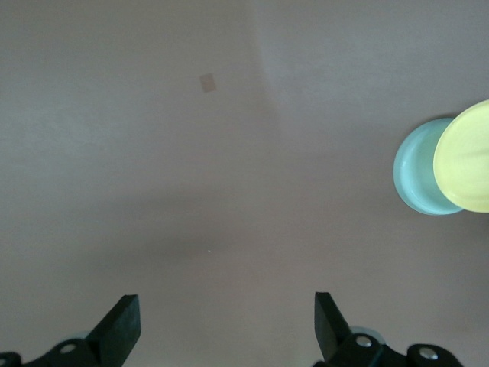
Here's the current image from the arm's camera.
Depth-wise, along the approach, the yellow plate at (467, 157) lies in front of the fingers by 9.6 inches.
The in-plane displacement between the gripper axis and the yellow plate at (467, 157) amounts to 12.2 inches to the right and 3.2 inches up.
